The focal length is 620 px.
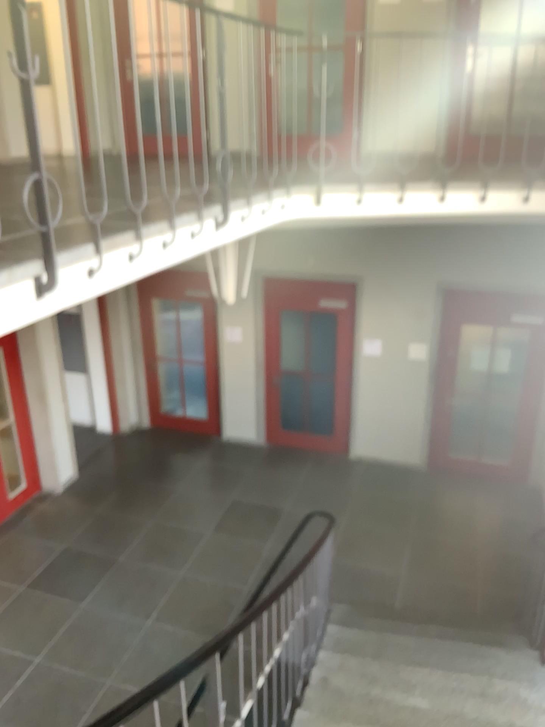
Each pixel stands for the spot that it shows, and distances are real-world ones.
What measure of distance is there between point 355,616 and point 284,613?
2208 millimetres

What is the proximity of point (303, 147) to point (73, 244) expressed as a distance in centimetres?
211

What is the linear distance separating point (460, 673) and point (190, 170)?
3.57m

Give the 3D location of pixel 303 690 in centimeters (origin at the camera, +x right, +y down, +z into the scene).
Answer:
(18, 191, 360)

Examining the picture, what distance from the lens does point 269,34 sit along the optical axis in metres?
3.47

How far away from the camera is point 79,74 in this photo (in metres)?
2.08

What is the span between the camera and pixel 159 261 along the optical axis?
112 inches

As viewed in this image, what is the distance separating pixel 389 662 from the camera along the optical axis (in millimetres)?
4148

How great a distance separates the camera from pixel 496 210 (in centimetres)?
436

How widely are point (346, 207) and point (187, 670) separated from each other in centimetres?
314

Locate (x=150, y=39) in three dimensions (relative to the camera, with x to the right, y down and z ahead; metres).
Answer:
(-0.49, -1.28, 2.46)

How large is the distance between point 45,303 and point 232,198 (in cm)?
180

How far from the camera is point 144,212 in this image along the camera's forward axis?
290 cm

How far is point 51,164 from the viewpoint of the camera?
2.05m

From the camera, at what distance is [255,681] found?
2.45m

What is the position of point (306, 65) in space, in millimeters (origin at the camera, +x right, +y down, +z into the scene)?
(204, -1834, 3826)

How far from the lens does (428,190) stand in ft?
14.1
